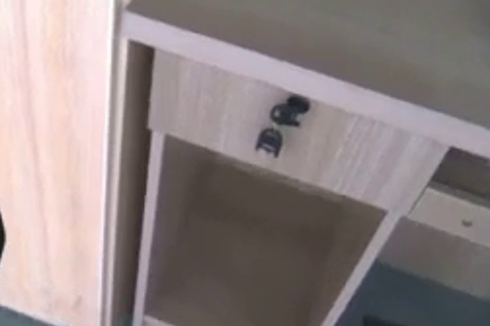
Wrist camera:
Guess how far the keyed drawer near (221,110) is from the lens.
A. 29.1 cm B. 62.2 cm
B. 62.2 cm

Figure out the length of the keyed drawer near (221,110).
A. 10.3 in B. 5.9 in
A. 10.3 in

